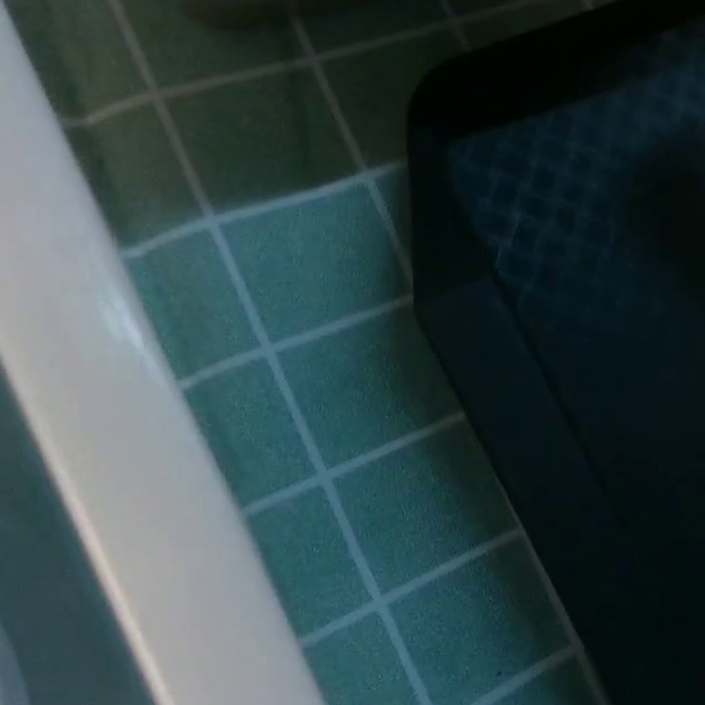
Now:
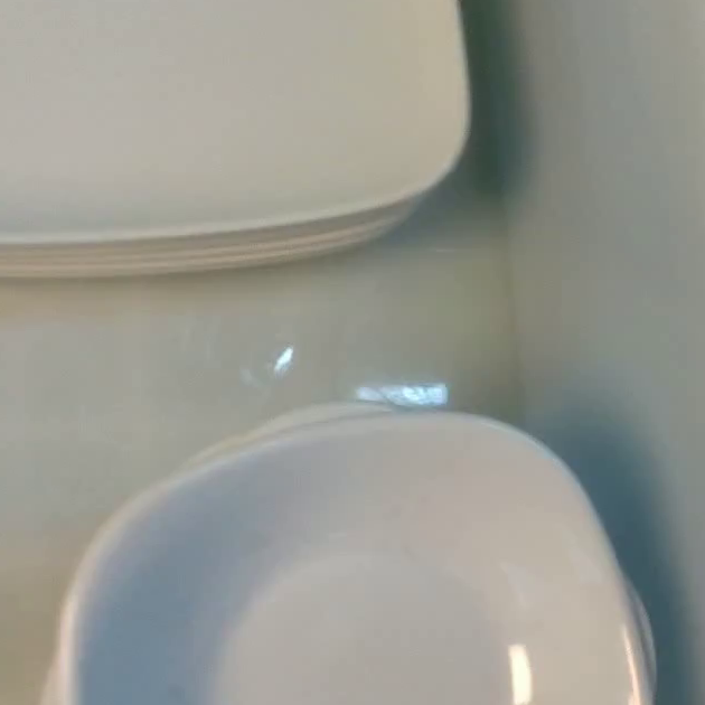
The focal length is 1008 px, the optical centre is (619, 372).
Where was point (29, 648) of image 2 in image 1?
out of view
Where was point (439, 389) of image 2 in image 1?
out of view
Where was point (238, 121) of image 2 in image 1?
out of view
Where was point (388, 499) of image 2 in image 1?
out of view
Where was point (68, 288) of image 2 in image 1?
out of view
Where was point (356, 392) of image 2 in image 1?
out of view
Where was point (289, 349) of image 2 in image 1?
out of view
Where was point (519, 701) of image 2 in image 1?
out of view
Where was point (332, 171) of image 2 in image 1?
out of view
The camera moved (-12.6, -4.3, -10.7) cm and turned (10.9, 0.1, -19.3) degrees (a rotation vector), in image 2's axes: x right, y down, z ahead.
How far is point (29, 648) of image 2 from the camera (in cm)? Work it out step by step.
Same point in image 1: out of view, so can't triangulate
Depth ~ 29.2 cm
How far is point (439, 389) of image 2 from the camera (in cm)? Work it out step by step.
Same point in image 1: out of view, so can't triangulate
Depth ~ 35.5 cm
